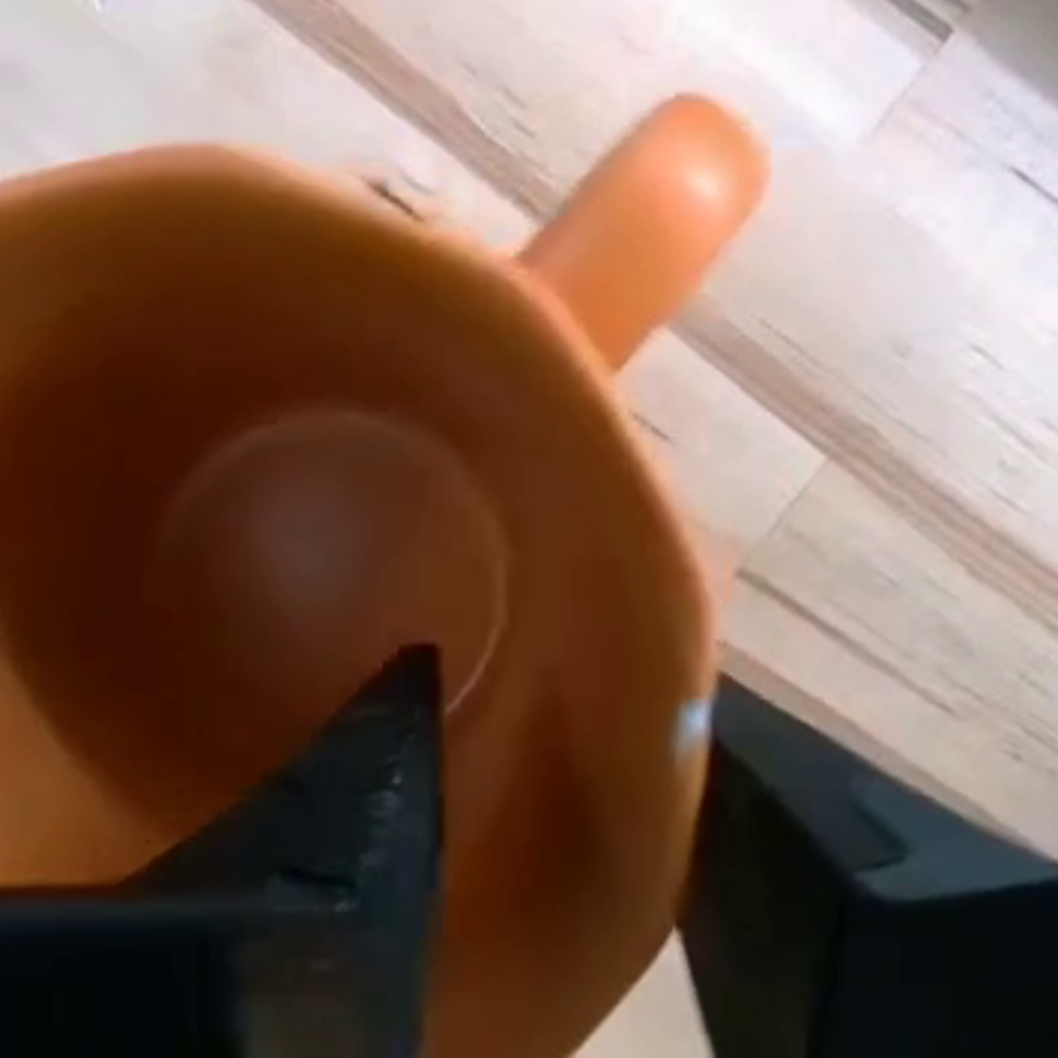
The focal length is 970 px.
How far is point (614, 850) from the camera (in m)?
0.086
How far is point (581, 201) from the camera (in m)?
0.165
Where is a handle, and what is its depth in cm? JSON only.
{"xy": [647, 222], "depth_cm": 16.2}
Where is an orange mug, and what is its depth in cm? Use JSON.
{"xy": [159, 440], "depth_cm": 13.2}
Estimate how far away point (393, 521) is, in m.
0.150
